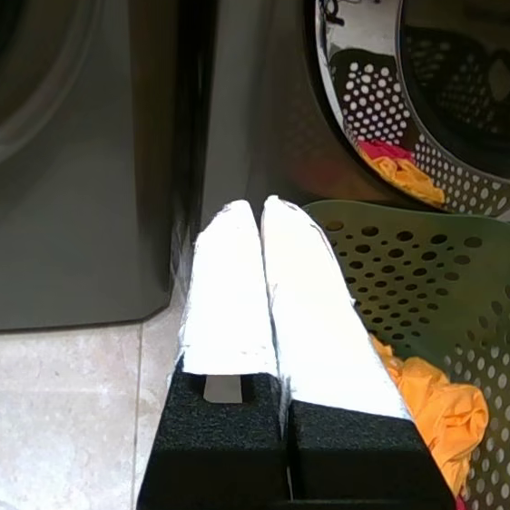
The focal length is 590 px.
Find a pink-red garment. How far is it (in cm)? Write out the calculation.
Pixel: (375, 148)
Opposite edges: (361, 149), (410, 152)
Size in the image = √((410 − 361)² + (152 − 149)²) = 49 px
Physical size ≈ 4.8 cm
Distance = focal length × physical size / size in the image = 590 × 4.8 / 49 = 57.8 cm
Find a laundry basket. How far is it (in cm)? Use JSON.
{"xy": [464, 296], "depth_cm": 70.5}
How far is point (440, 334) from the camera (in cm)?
75.5
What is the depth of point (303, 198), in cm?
62.7
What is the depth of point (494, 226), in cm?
63.2
